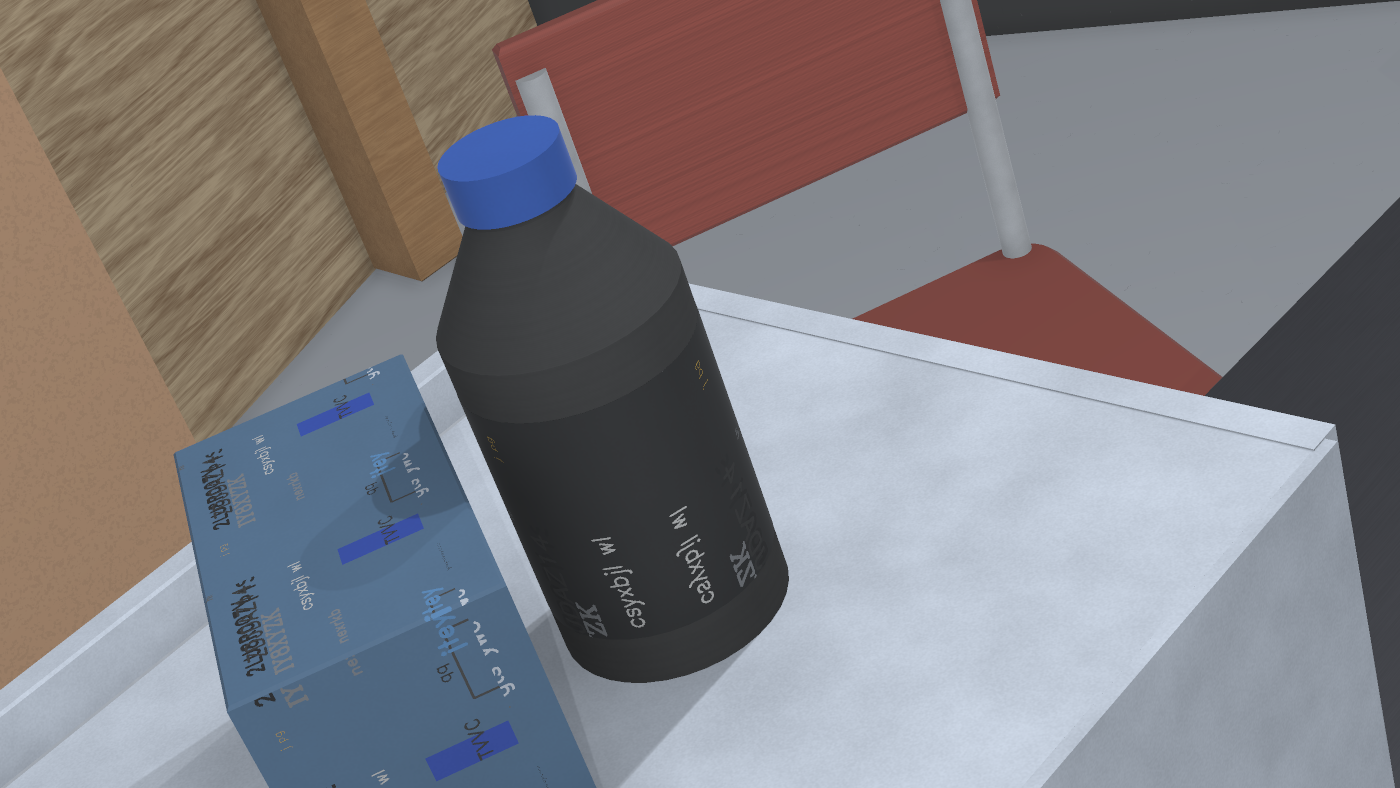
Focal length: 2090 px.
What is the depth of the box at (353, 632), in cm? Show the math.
Physical size: about 6.4 cm
Edges: (223, 691), (498, 569)
Apparent size = sqrt((498 - 223)^2 + (691 - 569)^2) = 301 px
Distance = focal length * physical size / apparent size = 2090 * 6.4 / 301 = 44.4 cm
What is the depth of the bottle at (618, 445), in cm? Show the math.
Physical size: about 14.7 cm
Edges: (484, 127), (711, 665)
Apparent size = sqrt((711 - 484)^2 + (665 - 127)^2) = 584 px
Distance = focal length * physical size / apparent size = 2090 * 14.7 / 584 = 52.6 cm
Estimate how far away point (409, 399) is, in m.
0.53
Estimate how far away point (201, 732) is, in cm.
57.5
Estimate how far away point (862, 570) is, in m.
0.55
